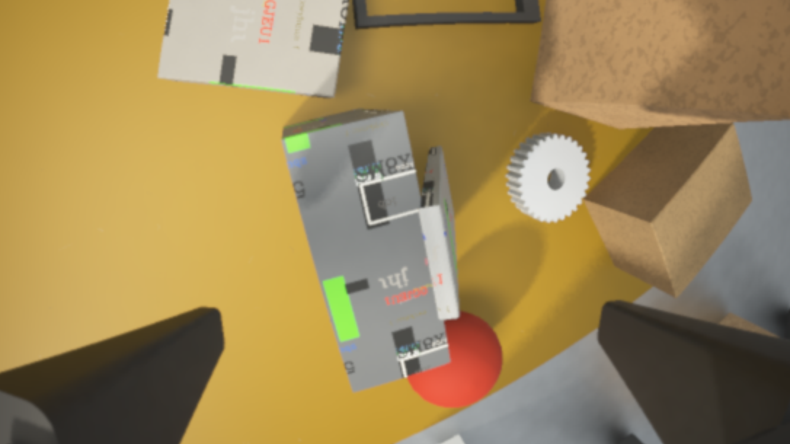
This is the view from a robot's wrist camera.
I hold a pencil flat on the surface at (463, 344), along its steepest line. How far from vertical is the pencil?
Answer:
40°
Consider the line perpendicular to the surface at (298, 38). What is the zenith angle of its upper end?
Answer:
0°
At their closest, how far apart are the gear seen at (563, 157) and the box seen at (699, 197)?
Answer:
0.012 m
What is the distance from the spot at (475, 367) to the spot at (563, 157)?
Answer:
0.128 m
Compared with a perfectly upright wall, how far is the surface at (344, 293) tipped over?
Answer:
90°
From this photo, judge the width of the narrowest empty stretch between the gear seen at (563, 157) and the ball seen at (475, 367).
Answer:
0.065 m
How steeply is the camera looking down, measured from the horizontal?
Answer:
69°
